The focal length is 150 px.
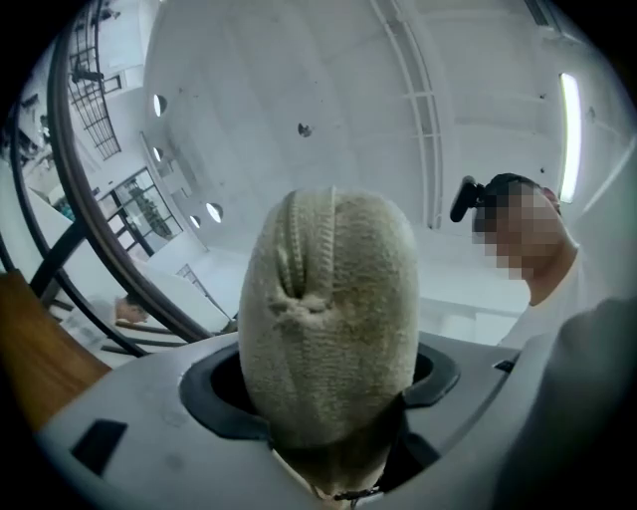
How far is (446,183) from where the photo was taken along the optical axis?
1495mm

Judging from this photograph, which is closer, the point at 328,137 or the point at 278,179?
the point at 328,137

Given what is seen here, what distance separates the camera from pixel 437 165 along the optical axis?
143.0cm

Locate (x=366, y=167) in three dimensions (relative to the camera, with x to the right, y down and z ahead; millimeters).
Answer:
(657, -1272, 2005)

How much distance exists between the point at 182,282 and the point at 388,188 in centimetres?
296.2

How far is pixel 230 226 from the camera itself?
15.014 feet

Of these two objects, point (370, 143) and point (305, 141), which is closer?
point (370, 143)

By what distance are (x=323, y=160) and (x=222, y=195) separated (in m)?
3.410

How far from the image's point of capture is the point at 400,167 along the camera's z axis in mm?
1750

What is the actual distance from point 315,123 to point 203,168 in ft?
12.135

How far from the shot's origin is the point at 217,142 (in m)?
2.749

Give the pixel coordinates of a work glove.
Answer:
[328,320]

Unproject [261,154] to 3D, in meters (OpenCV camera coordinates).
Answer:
(-1.260, -2.061, 2.685)

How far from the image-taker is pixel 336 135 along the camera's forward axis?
1.882m

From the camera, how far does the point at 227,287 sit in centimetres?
308.0

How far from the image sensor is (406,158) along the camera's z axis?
1.622 meters

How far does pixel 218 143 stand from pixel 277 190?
2.013 meters

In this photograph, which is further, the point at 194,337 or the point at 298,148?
the point at 298,148
